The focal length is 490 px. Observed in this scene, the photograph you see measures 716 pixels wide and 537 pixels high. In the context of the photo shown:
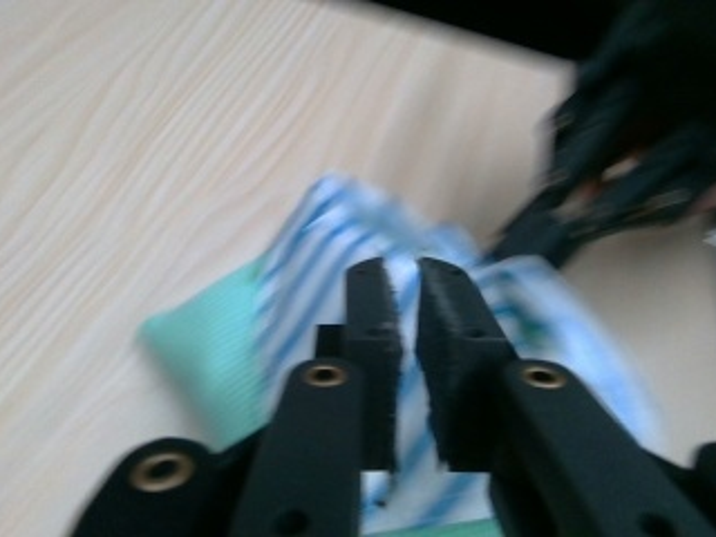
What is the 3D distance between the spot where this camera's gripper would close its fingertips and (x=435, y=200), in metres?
0.167

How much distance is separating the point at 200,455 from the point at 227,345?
0.126 m

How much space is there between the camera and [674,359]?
0.230 m

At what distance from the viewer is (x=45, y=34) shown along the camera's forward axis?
1.017 ft

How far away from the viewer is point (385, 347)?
0.075m

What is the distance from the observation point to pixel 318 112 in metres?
0.301

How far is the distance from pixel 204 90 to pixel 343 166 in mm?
104

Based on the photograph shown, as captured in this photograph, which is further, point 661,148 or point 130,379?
point 130,379

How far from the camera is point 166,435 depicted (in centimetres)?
18.3

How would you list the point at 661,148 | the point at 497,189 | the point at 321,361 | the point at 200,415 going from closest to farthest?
the point at 321,361, the point at 661,148, the point at 200,415, the point at 497,189

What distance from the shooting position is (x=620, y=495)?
0.161 feet

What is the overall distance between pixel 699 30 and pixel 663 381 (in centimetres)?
15.0

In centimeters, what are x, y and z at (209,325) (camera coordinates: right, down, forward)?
(-5.7, 2.2, 18.5)

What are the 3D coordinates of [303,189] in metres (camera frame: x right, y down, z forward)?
(-0.030, -0.043, 0.262)

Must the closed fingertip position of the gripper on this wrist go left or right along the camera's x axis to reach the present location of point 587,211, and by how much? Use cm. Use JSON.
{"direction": "right", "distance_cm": 7.1}

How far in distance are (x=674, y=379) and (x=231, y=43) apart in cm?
32.9

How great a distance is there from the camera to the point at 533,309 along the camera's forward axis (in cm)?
10.1

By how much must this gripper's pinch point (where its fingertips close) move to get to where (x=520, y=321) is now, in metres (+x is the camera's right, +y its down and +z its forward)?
(0.024, 0.004, -0.012)

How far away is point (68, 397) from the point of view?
18.3cm

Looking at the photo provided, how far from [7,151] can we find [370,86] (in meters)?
0.212

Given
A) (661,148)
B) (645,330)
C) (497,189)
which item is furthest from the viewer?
(497,189)

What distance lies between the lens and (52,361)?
0.190 metres

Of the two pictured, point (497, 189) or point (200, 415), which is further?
point (497, 189)

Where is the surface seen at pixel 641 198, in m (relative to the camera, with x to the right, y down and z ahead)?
(0.096, -0.024, 0.164)

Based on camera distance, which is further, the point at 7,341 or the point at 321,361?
the point at 7,341

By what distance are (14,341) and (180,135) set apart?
0.137 metres

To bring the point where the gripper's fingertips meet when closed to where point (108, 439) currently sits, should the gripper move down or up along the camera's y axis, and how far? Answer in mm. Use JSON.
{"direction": "down", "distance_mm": 55}
